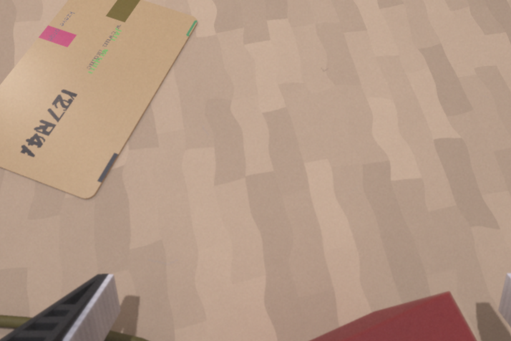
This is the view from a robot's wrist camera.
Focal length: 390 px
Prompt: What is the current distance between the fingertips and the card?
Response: 11.0 cm

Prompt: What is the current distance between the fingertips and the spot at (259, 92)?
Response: 8.0 cm

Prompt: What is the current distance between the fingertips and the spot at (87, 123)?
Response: 9.8 cm

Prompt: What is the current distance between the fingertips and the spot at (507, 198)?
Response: 8.4 cm

